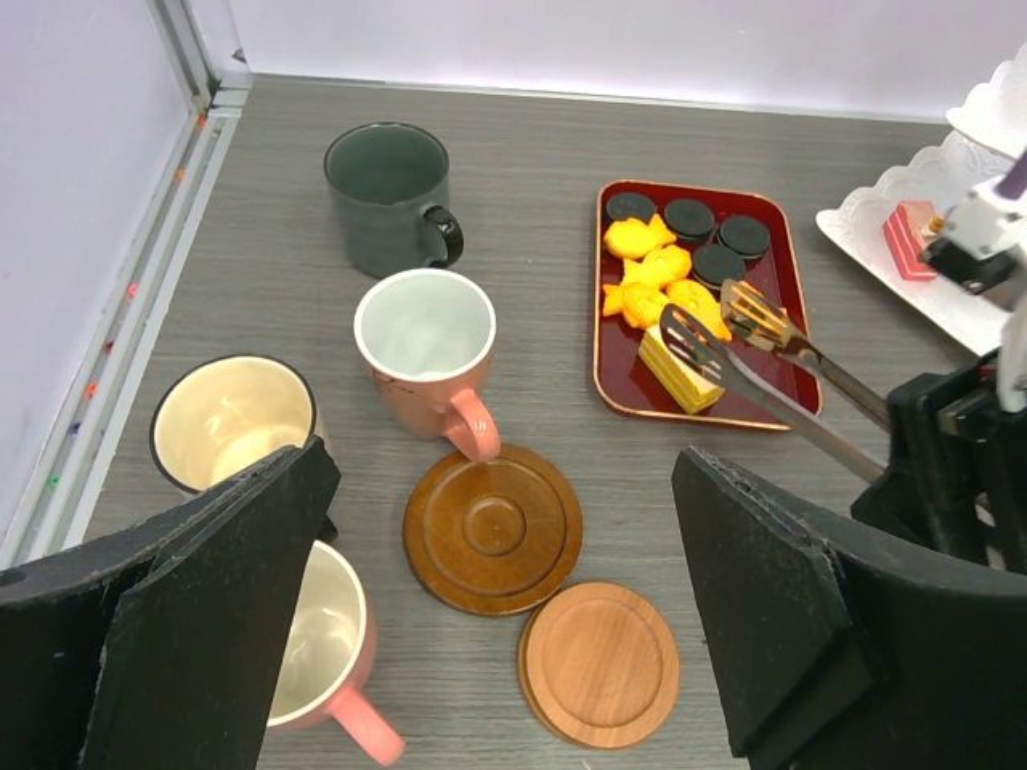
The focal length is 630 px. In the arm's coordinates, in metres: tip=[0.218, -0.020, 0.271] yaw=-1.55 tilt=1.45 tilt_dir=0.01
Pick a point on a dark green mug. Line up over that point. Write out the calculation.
Dark green mug: pixel (387, 169)
Where the gripper would land: (481, 657)
Error right in the picture ≈ -0.081 m
Error up in the picture ≈ 0.350 m
Picture right, in the arm's axes = (cos(yaw), sin(yaw)) = (cos(-1.55), sin(-1.55)) = (0.021, -1.000)
Picture up, in the arm's axes = (-sin(yaw), cos(yaw)) = (1.000, 0.021)
Move = error right * picture right + error up * picture up = -0.081 * (0.021, -1.000) + 0.350 * (1.000, 0.021) = (0.348, 0.088) m
Target = tip + move = (0.218, -0.020) + (0.348, 0.088) = (0.566, 0.068) m
Length of the move = sqrt(0.348^2 + 0.088^2) = 0.359 m
Lined up before moving (within 0.02 m)? 0.359 >= 0.02, so no
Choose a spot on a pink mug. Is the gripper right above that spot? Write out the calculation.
Pink mug: pixel (422, 321)
Where the gripper would land: (481, 657)
Error right in the picture ≈ -0.042 m
Error up in the picture ≈ 0.194 m
Picture right, in the arm's axes = (cos(yaw), sin(yaw)) = (cos(-1.55), sin(-1.55)) = (0.021, -1.000)
Picture up, in the arm's axes = (-sin(yaw), cos(yaw)) = (1.000, 0.021)
Move = error right * picture right + error up * picture up = -0.042 * (0.021, -1.000) + 0.194 * (1.000, 0.021) = (0.193, 0.046) m
Target = tip + move = (0.218, -0.020) + (0.193, 0.046) = (0.411, 0.026) m
Length of the move = sqrt(0.193^2 + 0.046^2) = 0.198 m
Lined up (within 0.02 m)? 0.198 >= 0.02, so no
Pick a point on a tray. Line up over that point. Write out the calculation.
Tray: pixel (629, 389)
Where the gripper would land: (481, 657)
Error right in the picture ≈ 0.107 m
Error up in the picture ≈ 0.185 m
Picture right, in the arm's axes = (cos(yaw), sin(yaw)) = (cos(-1.55), sin(-1.55)) = (0.021, -1.000)
Picture up, in the arm's axes = (-sin(yaw), cos(yaw)) = (1.000, 0.021)
Move = error right * picture right + error up * picture up = 0.107 * (0.021, -1.000) + 0.185 * (1.000, 0.021) = (0.187, -0.103) m
Target = tip + move = (0.218, -0.020) + (0.187, -0.103) = (0.405, -0.123) m
Length of the move = sqrt(0.187^2 + (-0.103)^2) = 0.213 m
Lined up before moving (within 0.02 m)? 0.213 >= 0.02, so no
